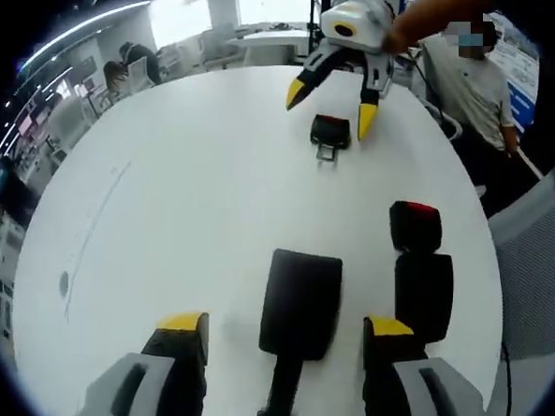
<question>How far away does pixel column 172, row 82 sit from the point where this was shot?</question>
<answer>0.550 m</answer>
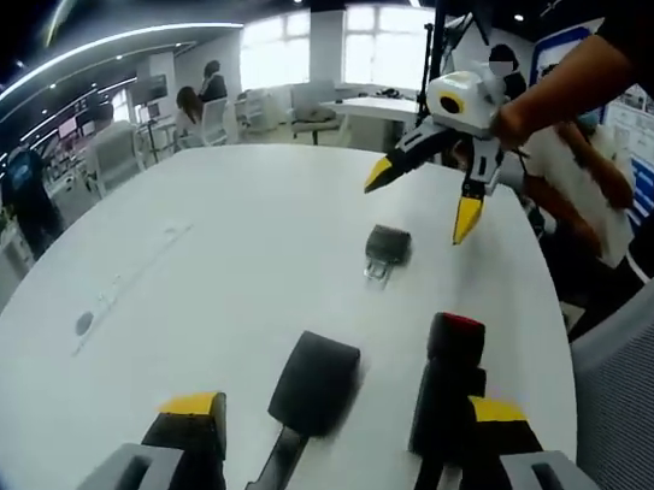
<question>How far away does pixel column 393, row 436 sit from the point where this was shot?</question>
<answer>0.146 m</answer>
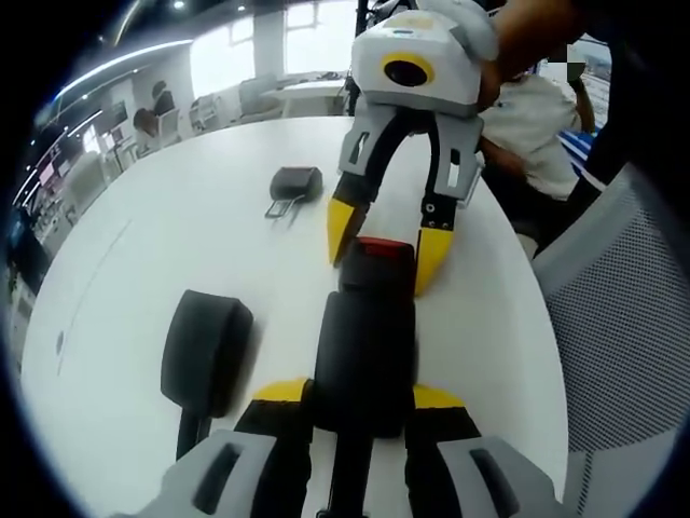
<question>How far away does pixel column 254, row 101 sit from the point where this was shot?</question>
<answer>2.041 m</answer>
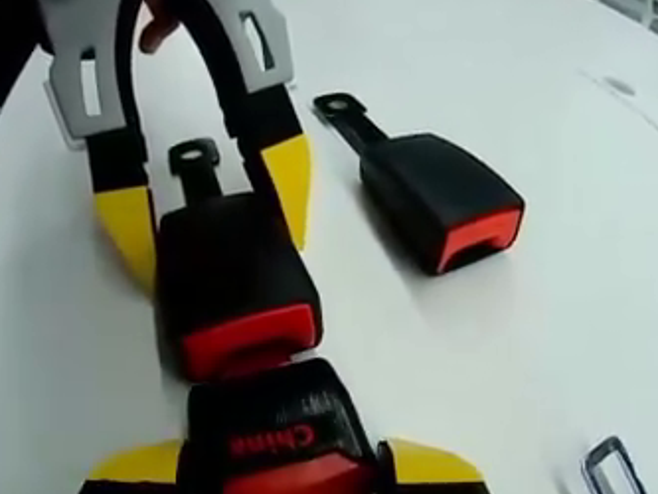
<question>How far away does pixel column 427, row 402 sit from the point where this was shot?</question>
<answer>0.136 m</answer>
